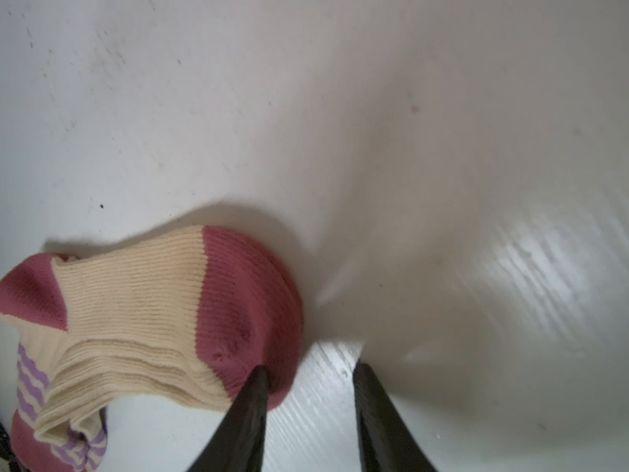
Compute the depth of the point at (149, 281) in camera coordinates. About 117 mm.
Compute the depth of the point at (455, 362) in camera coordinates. About 86 mm.
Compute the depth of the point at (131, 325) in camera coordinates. About 128 mm.
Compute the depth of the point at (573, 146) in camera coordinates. About 63 mm.
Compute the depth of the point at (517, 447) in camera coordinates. About 85 mm.
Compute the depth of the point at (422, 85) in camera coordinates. About 71 mm.
